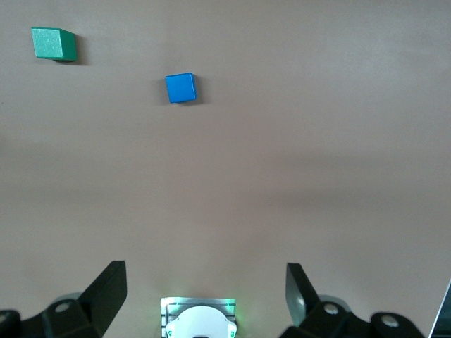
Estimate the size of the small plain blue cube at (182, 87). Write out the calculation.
Actual span: about 5.4 cm
Opposite edges: (167, 90), (195, 86)
Span in pixels = sqrt((195 - 167)^2 + (90 - 86)^2) = 28 px
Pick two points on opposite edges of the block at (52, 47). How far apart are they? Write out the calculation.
Actual span: about 5.2 cm
Opposite edges: (52, 59), (54, 28)
Span in pixels = sqrt((54 - 52)^2 + (59 - 28)^2) = 31 px
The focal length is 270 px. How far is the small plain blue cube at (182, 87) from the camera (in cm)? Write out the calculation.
Depth = focal length * actual span / span in pixels = 270 * 5.4 / 28 = 52.1 cm
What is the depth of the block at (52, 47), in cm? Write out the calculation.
Depth = focal length * actual span / span in pixels = 270 * 5.2 / 31 = 45.3 cm
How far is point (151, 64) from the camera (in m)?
0.538
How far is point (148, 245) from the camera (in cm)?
65.6
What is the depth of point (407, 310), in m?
0.744
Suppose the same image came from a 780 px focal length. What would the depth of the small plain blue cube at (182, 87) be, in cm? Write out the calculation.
Depth = focal length * actual span / span in pixels = 780 * 5.4 / 28 = 150.4 cm
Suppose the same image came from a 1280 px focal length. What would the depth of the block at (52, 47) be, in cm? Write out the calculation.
Depth = focal length * actual span / span in pixels = 1280 * 5.2 / 31 = 214.7 cm
